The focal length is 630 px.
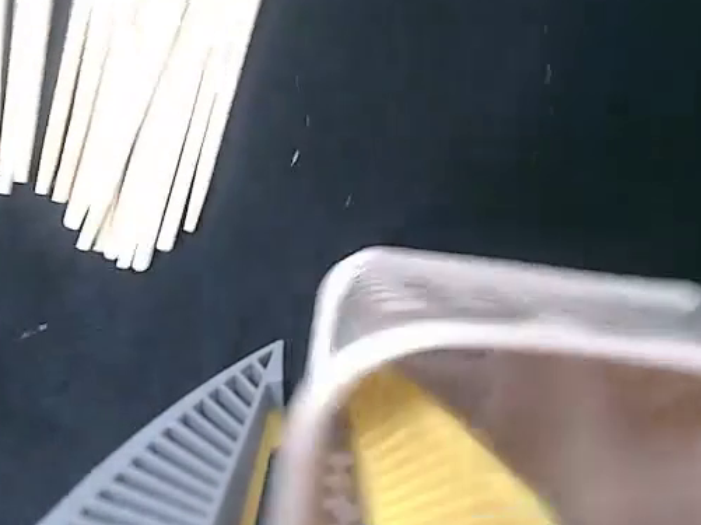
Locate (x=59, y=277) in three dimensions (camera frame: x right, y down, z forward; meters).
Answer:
(-0.107, 0.006, 0.230)

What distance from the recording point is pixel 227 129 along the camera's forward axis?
228 millimetres

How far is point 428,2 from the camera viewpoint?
22.6 cm

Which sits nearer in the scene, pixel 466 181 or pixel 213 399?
pixel 213 399

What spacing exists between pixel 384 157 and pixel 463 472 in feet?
0.494

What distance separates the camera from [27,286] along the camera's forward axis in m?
0.230

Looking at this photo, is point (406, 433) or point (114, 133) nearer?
point (406, 433)

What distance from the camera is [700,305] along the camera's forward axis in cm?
23.9

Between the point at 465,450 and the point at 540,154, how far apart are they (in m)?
0.156

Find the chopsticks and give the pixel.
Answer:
[142, 88]

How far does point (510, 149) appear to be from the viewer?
232mm

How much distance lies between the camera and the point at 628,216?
236 millimetres

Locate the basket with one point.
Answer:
[521,343]

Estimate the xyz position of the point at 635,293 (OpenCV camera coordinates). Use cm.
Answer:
(10.3, 1.1, 23.6)

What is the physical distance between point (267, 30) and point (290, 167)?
0.048 metres

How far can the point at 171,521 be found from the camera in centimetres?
8.5

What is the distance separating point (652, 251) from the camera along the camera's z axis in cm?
23.8

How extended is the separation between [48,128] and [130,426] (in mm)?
113
